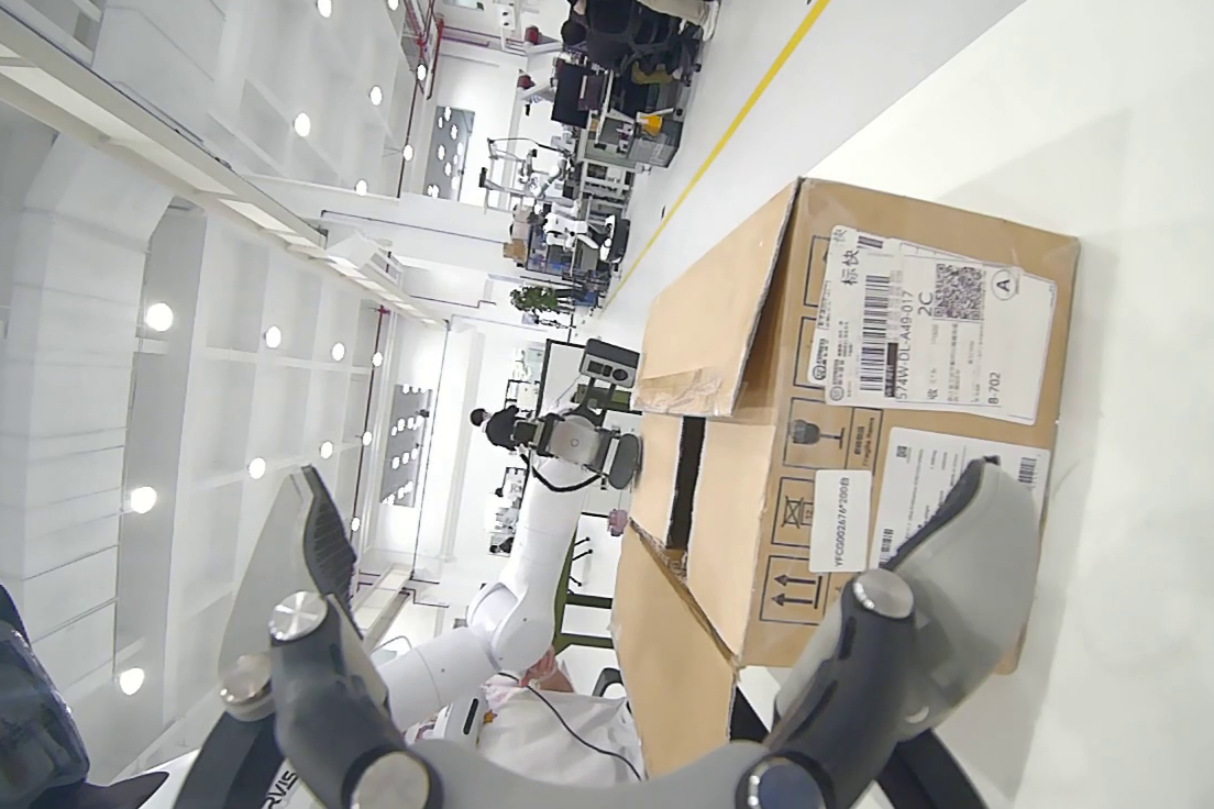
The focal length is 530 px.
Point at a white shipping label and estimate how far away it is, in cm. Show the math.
Pixel: (931, 321)
Endpoints: (919, 409), (945, 252)
Size in the image = sqrt((945 - 919)^2 + (409 - 252)^2) = 159 px
Real size: about 7.9 cm
Distance from the camera = focal length * real size / size in the image = 530 * 7.9 / 159 = 26.3 cm
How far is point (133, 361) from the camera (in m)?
4.329
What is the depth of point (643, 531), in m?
0.491
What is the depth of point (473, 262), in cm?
604.5
